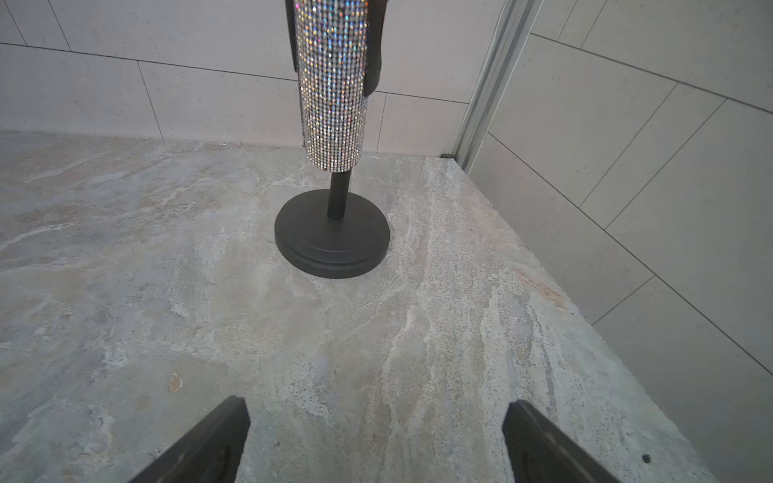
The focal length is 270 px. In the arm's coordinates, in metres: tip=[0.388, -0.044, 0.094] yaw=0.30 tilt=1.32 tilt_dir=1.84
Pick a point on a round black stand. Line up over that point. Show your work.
Round black stand: pixel (331, 228)
Where the gripper would land: (355, 475)
Offset right in the picture: about -0.039 m
Offset up in the picture: about 0.173 m
Picture right, in the arm's axes = (cos(yaw), sin(yaw)) = (cos(0.30), sin(0.30)) = (0.955, 0.296)
Picture up, in the arm's axes = (-sin(yaw), cos(yaw)) = (-0.296, 0.955)
Move = offset right * picture right + offset up * picture up = -0.039 * (0.955, 0.296) + 0.173 * (-0.296, 0.955) = (-0.088, 0.154) m
Target = tip + move = (0.388, -0.044) + (-0.088, 0.154) = (0.300, 0.110) m
Length of the move = sqrt((-0.088)^2 + 0.154^2) = 0.177 m
Lined up already (within 0.02 m)? 0.177 >= 0.02, so no
